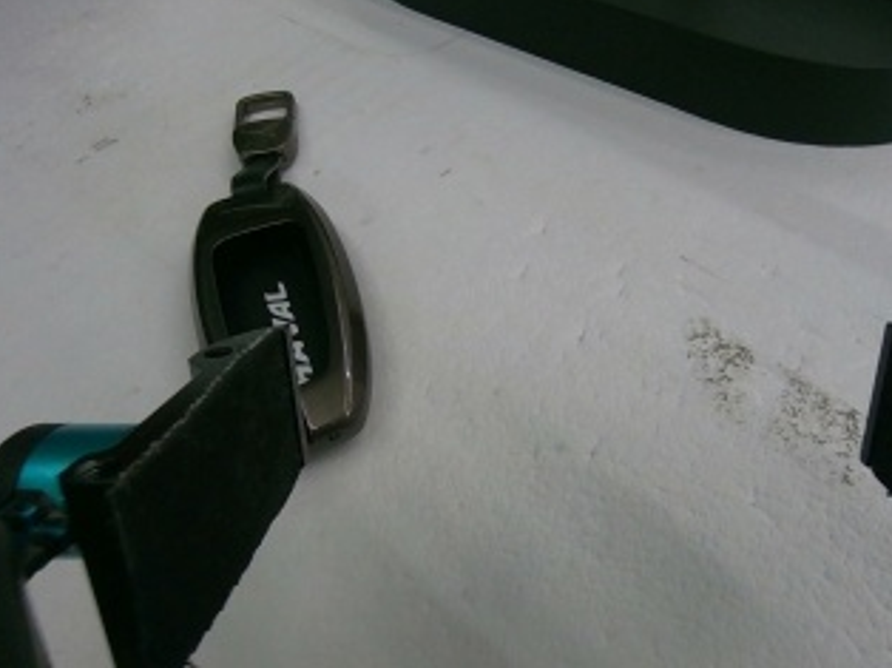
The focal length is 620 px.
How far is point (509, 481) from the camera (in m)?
0.143
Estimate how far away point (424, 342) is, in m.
0.167
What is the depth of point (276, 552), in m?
0.134
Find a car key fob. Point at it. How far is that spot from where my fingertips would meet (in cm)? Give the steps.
Where the fingertips would meet: at (565, 362), depth ~ 11.2 cm
Car key fob: at (271, 262), depth ~ 17.1 cm
Ahead = object depth - fingertip depth = 17.1 - 11.2 = 5.9 cm
Right of the fingertips ~ -7.7 cm
Down from the fingertips ~ -2.4 cm
Straight-line distance = sqrt(ahead**2 + right**2 + down**2) = sqrt(5.9**2 + (-7.7)**2 + (-2.4)**2) = 10.0 cm
